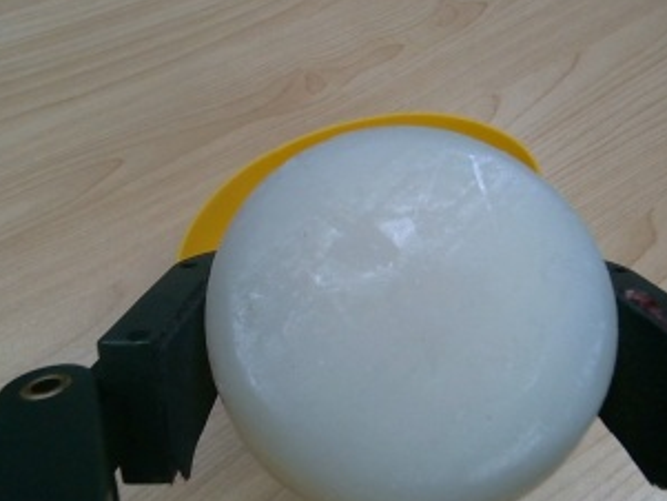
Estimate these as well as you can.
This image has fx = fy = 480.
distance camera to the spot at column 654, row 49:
27.9 centimetres
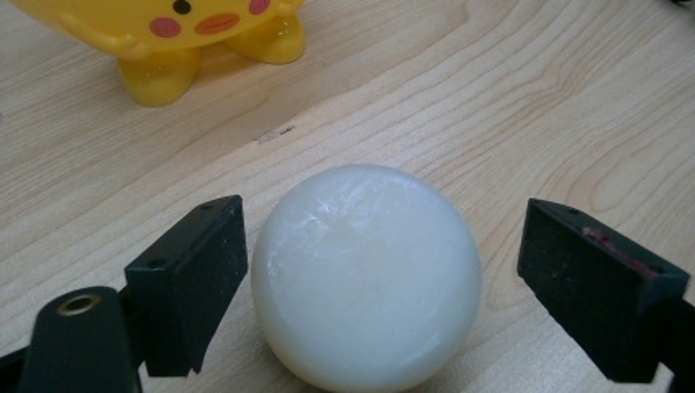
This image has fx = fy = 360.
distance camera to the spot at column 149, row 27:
12.3 centimetres
